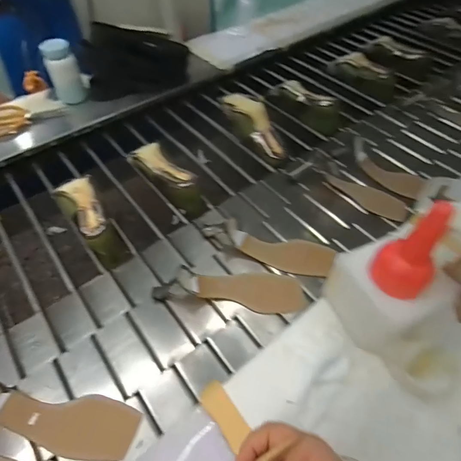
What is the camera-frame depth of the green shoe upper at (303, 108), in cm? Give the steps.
Opposite edges: (275, 86), (339, 126)
Actual size across the line of sight: about 20.3 cm
Apparent size = sqrt((339 - 275)^2 + (126 - 86)^2) = 75 px
Focal length: about 330 px
Depth = focal length * actual size / apparent size = 330 * 20.3 / 75 = 89.3 cm
